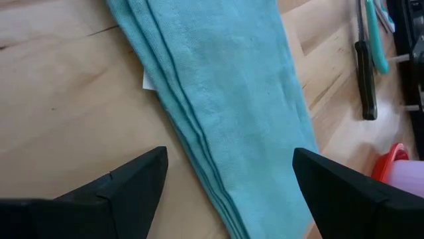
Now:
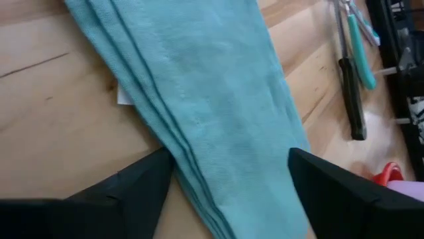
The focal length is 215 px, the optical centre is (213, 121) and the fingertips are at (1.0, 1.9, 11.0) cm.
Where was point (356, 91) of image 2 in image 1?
[370, 73]
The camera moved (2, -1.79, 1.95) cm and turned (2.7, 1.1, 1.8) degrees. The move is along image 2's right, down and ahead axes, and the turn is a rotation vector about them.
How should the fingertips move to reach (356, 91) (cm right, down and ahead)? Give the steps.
Same point in image 1: (370, 73)
Lens distortion: small
Corrected for the turn = (370, 73) rotated by (-2.7, -1.1, -1.8) degrees = (361, 79)
Shift in y = 79 - 91 = -12 px
Pixels from centre = 79 - 121 = -42 px
Depth = (focal length · move down - pixels from centre · move ahead) / shift = (215 · (-1.79) - (-42) · 1.95) / (-12) = (-384.85 - (-81.9)) / (-12) = -302.95 / (-12) = 25.2 cm
Right of the camera = (x - centre x) · depth / focal length = (356 - 213) · 25.2 / 215 = 16.8 cm
Down from the camera = (y - centre y) · depth / focal length = (91 - 121) · 25.2 / 215 = -3.5 cm
Offset = (right, down, depth) - fingertips = (16.8, -3.5, 25.2) - (1.0, 1.9, 11.0) = (15.8, -5.4, 14.2) cm
If I closed now, would that point be between the fingertips? no
